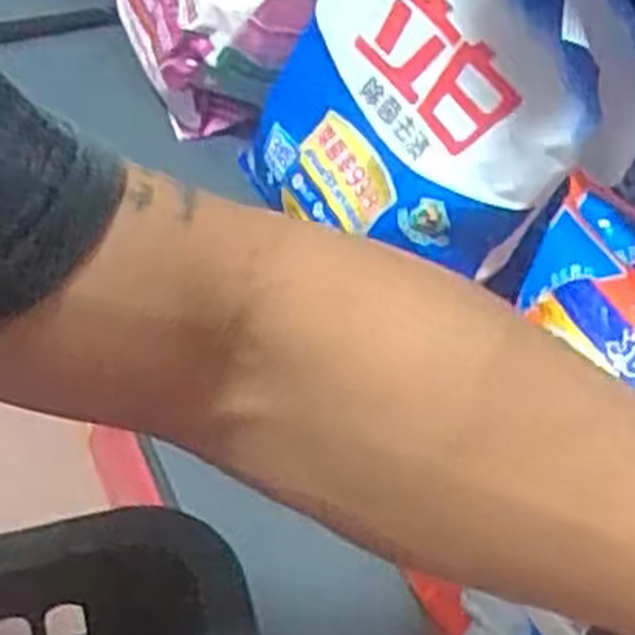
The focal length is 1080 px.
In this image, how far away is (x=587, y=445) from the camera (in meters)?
0.30

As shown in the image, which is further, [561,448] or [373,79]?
[373,79]

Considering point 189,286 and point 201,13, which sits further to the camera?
point 201,13

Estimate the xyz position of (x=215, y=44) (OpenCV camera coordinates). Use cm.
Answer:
(-6.5, -17.5, 68.3)

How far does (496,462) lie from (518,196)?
264 mm

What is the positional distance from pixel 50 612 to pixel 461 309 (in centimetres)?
20.7

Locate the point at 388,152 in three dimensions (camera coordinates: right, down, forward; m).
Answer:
(0.040, -0.094, 0.607)

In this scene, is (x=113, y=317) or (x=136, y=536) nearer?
(x=113, y=317)

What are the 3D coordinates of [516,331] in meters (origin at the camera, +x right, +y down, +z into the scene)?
(0.058, 0.004, 0.314)

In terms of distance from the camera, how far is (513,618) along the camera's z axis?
0.45m

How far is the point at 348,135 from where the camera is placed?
62.6cm

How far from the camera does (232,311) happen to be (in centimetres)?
29.7

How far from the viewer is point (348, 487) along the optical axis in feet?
1.05

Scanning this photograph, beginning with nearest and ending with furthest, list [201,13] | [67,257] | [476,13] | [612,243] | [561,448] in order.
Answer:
[67,257], [561,448], [612,243], [476,13], [201,13]

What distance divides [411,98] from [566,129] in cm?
10.7

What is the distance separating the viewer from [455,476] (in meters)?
0.30

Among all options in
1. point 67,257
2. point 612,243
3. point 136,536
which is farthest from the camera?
point 612,243

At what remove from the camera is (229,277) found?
0.967 feet

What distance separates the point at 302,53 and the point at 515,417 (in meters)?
0.41

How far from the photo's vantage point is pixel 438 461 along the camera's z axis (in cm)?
30.3

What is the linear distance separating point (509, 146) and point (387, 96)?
0.10m

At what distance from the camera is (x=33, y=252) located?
10.69 inches

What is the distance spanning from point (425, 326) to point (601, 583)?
0.295 ft
